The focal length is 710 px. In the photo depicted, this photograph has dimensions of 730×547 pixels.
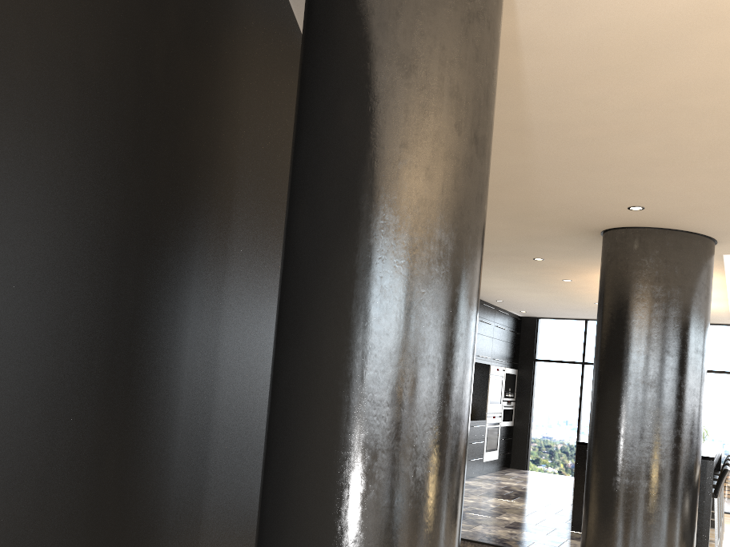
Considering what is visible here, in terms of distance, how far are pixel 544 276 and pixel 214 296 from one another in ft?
20.1

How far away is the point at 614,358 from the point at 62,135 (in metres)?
4.55

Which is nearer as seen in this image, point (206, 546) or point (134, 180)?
point (134, 180)

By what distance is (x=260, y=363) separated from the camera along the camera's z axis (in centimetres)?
236

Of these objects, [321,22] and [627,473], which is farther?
[627,473]

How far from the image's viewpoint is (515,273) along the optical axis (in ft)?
24.7

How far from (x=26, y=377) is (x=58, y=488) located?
0.72 feet

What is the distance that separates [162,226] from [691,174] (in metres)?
3.23

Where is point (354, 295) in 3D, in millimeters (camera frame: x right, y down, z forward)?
(-26, 53, 1696)

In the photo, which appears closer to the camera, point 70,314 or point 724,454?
point 70,314

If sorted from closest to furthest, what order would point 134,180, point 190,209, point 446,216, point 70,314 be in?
1. point 70,314
2. point 134,180
3. point 190,209
4. point 446,216

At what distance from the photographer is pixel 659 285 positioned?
16.4 feet

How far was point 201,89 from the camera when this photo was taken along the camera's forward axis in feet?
5.52

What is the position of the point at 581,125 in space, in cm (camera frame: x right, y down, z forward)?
(99, -67, 332)

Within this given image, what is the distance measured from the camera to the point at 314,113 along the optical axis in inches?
72.8

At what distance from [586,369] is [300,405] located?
10.2 metres

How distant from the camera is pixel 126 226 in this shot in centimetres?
133

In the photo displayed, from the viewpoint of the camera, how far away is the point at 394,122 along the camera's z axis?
1751 millimetres

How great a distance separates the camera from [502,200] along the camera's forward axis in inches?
185

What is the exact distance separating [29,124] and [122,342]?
18.1 inches

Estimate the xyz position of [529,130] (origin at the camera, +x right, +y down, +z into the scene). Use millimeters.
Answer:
(781, -673, 3437)

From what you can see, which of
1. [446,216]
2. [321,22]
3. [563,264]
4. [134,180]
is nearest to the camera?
[134,180]

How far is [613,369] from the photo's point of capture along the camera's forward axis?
196 inches
